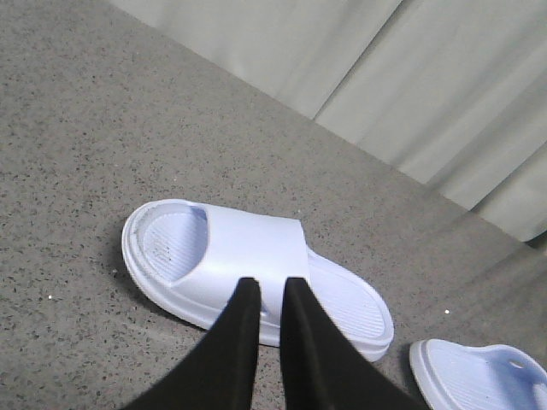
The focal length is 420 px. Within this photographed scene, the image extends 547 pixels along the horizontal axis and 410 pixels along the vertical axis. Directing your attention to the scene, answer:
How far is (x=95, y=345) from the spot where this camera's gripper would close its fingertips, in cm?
16.4

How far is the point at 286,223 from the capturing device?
32.7 centimetres

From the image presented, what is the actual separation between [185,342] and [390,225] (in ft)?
1.197

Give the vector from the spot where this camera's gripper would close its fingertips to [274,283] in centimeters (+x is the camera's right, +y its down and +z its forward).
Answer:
(0.1, 3.0, 16.4)

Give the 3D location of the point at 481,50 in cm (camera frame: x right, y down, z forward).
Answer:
(30.8, -20.4, 63.1)

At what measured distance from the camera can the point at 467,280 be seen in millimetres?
591

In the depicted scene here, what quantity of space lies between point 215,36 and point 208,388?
57.0 cm

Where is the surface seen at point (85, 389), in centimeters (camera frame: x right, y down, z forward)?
(-9.7, 10.4, 21.8)

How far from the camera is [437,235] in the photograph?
2.092 ft

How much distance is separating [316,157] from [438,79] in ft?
0.818

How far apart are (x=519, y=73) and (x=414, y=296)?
1.296ft

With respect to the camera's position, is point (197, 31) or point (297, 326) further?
point (197, 31)

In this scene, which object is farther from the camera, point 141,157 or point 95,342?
point 141,157

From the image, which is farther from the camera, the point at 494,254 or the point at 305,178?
the point at 494,254

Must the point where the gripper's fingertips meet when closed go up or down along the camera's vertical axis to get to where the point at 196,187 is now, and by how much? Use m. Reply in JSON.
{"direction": "up", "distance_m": 0.034}

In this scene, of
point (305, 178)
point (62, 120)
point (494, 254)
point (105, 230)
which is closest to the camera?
point (105, 230)

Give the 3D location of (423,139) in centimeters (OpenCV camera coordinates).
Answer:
(25.3, -8.2, 71.6)

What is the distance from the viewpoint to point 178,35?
0.573 m

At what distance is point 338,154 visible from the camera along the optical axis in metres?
0.627

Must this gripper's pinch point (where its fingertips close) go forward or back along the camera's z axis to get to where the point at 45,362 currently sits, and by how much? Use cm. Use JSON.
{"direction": "forward", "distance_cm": 9.9}

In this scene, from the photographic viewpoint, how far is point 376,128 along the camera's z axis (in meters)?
0.703

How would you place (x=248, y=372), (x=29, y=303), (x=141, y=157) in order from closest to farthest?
(x=248, y=372)
(x=29, y=303)
(x=141, y=157)

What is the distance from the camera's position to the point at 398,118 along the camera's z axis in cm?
69.8

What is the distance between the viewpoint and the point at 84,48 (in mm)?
425

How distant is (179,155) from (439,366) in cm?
29.9

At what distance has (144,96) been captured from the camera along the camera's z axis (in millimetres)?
427

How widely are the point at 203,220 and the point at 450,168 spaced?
580 mm
